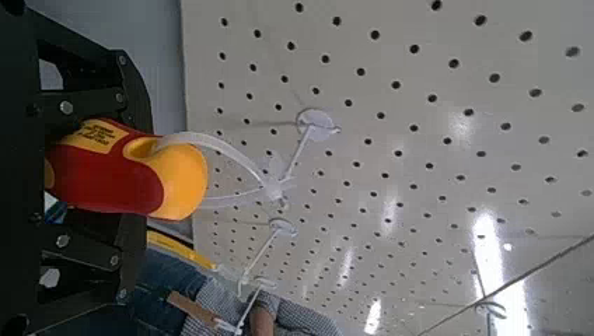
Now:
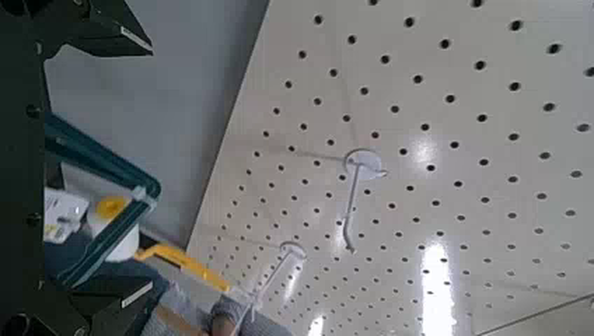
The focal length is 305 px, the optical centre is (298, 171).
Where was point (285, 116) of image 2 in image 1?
[229, 89]
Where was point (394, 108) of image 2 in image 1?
[324, 58]
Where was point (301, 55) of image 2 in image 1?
[224, 22]
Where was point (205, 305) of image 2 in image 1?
[241, 296]
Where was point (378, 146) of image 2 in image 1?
[323, 102]
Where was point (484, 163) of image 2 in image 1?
[432, 99]
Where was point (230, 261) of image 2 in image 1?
[232, 245]
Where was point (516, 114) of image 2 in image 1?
[447, 36]
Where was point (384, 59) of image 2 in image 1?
[298, 7]
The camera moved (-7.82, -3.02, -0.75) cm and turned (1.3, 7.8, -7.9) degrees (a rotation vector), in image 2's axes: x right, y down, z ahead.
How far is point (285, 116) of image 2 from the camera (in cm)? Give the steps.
Same point in image 1: (229, 89)
Lens distortion: small
Corrected for the turn = (229, 89) rotated by (-1.3, -7.8, 7.9) degrees = (197, 81)
Disparity in x = 197 - 285 = -88 px
Pixels from centre = 197 - 298 = -101 px
Depth = (focal length × move right - pixels from centre × move ahead) / disparity = (305 × (-7.82) - (-101) × (-0.75)) / (-88) = (-2385.1 - 75.75) / (-88) = -2460.85 / (-88) = 28.0 cm
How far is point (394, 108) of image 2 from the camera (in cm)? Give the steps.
Same point in image 1: (324, 58)
Lens distortion: small
Corrected for the turn = (324, 58) rotated by (-1.3, -7.8, 7.9) degrees = (297, 68)
Disparity in x = 297 - 394 = -97 px
Pixels from centre = 297 - 298 = -1 px
Depth = (focal length × move right - pixels from centre × move ahead) / disparity = (305 × (-7.82) - (-1) × (-0.75)) / (-97) = (-2385.1 - 0.75) / (-97) = -2385.85 / (-97) = 24.6 cm
